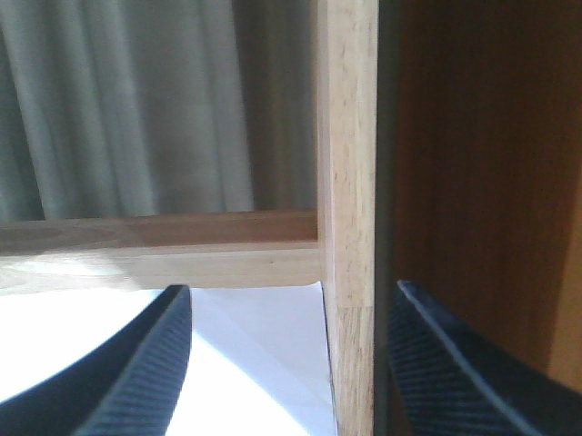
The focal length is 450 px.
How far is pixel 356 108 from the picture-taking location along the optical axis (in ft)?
0.474

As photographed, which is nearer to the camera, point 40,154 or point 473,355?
point 473,355

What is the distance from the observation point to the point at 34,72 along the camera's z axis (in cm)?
52.3

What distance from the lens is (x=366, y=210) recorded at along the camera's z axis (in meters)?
0.160

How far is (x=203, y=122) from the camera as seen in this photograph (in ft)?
1.827

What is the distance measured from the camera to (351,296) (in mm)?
173

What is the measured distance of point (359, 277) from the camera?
0.171 meters

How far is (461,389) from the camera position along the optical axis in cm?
7.5

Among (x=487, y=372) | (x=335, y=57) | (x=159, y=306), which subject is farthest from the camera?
(x=335, y=57)

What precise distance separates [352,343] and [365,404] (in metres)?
0.036

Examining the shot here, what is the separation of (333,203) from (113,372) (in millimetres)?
99

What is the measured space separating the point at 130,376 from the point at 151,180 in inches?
20.71

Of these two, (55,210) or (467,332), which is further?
(55,210)

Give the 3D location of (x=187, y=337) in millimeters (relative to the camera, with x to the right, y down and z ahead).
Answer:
(-26, 33, 113)

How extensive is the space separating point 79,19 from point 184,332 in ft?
1.686

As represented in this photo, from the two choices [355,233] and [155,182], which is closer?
[355,233]

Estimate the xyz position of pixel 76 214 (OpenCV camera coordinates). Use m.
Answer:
(-0.275, 0.013, 0.585)

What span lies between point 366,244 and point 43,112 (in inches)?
20.12

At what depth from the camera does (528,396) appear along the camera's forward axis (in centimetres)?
6.7

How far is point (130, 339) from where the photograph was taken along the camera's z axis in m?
0.088

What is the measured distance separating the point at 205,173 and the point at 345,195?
44.4 centimetres

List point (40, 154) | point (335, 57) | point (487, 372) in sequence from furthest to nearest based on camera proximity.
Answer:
point (40, 154) → point (335, 57) → point (487, 372)

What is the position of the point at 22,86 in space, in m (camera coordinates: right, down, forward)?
(-0.311, -0.137, 0.527)
